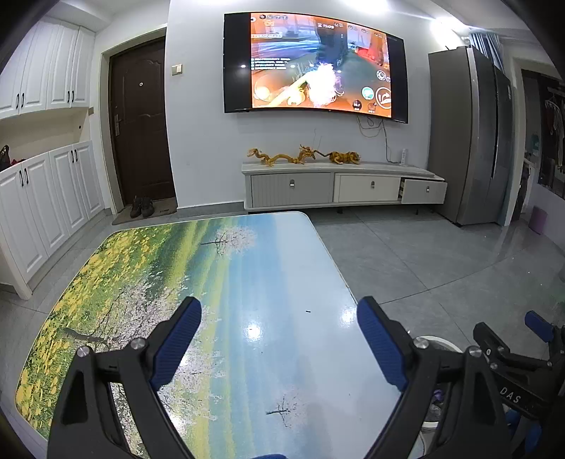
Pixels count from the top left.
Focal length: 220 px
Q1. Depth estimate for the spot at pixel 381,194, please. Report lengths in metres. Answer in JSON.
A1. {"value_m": 1.563}

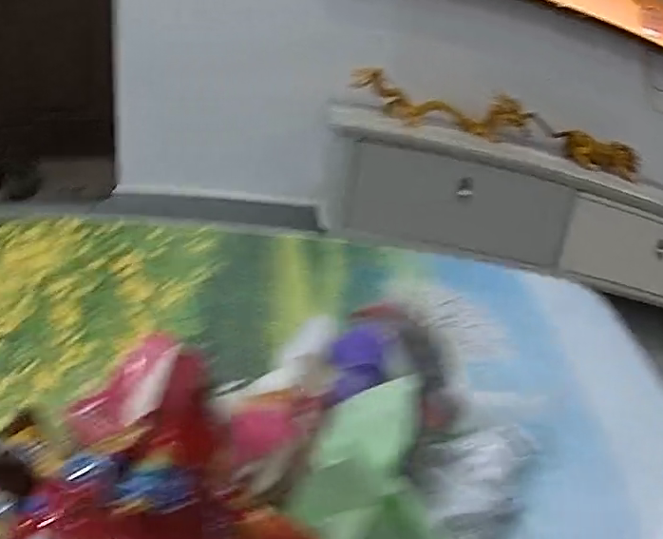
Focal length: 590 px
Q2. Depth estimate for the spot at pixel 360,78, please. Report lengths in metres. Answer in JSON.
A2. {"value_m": 1.425}

